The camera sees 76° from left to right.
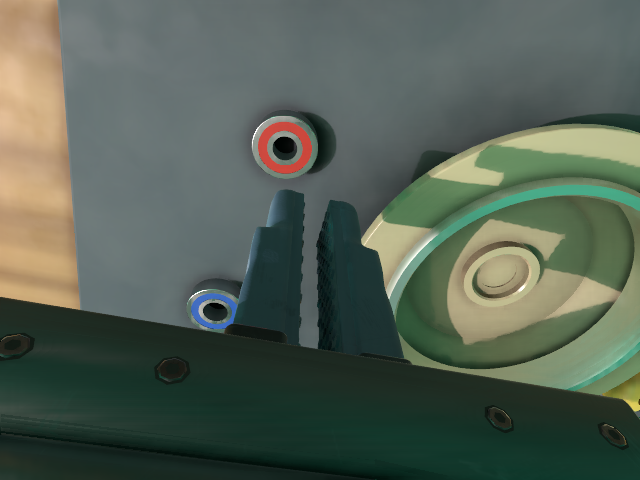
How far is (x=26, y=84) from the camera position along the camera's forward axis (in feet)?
0.645

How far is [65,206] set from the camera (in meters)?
0.231

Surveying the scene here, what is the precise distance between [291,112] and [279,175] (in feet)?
0.101

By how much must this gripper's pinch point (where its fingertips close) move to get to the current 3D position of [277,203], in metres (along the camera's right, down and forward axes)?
(-0.011, -0.004, -0.018)

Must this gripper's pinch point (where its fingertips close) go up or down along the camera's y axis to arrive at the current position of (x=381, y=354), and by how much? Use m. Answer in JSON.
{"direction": "down", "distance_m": 0.032}

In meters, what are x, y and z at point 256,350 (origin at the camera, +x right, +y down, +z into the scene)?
(-0.010, 0.017, 0.064)

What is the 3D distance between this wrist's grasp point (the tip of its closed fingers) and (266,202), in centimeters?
7.5

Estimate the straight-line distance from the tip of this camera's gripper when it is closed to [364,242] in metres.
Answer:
0.046

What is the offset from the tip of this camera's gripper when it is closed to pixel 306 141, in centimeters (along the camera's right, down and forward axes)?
(-0.3, -3.9, 4.2)

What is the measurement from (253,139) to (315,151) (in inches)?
1.18

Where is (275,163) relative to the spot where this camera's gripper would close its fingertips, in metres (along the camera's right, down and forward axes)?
(-0.019, -0.030, 0.048)

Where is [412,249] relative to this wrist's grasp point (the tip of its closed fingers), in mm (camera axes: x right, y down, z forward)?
(47, 12, 39)

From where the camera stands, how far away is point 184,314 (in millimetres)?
262

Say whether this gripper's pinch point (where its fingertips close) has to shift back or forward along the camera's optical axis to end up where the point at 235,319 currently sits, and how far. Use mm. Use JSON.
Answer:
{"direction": "back", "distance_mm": 67}

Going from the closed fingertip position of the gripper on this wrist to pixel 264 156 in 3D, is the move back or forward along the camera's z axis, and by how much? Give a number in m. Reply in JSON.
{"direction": "forward", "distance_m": 0.046}

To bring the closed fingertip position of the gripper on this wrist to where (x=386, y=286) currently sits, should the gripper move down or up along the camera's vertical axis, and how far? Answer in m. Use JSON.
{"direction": "down", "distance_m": 0.031}

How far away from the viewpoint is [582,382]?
0.239m

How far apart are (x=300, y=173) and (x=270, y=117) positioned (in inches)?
1.21

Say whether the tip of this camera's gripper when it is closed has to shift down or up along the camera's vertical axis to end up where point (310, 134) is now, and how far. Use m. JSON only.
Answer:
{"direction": "up", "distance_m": 0.042}

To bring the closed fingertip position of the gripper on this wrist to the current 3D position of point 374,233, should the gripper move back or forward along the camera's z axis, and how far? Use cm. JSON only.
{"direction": "forward", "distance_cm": 3.5}
